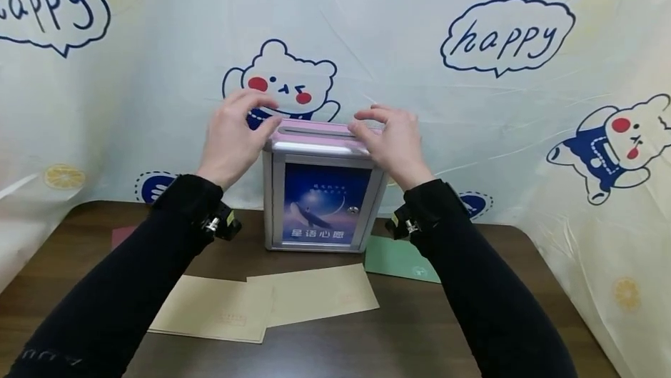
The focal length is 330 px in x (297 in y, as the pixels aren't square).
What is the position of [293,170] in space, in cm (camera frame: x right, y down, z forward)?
(-6.5, -3.1, 52.2)

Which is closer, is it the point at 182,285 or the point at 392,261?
the point at 182,285

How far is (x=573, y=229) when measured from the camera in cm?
67.6

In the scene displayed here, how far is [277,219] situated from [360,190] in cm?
15.9

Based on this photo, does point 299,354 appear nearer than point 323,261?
Yes

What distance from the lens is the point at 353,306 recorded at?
1.888 feet

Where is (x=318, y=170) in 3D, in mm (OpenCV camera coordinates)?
(-26, -32, 527)

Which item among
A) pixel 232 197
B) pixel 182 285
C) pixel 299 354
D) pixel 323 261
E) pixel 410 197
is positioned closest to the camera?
pixel 410 197

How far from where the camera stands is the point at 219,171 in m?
0.396

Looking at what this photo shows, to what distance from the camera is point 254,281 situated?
59.0 centimetres

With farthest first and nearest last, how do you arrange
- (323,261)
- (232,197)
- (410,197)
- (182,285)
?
(232,197) > (323,261) > (182,285) > (410,197)

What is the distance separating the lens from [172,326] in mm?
506

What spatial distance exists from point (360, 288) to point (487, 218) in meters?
0.399

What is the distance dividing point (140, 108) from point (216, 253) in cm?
30.9

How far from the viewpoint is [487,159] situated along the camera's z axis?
66.6cm

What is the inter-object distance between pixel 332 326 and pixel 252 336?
0.131 m

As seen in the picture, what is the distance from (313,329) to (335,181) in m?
0.278

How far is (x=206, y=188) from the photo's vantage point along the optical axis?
0.367m

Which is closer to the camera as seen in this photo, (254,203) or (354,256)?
(354,256)

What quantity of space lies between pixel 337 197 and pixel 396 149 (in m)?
0.180

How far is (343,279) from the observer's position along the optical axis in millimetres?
622

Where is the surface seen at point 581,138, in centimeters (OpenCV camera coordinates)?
(48.1, -11.0, 65.3)

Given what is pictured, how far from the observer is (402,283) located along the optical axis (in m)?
0.628
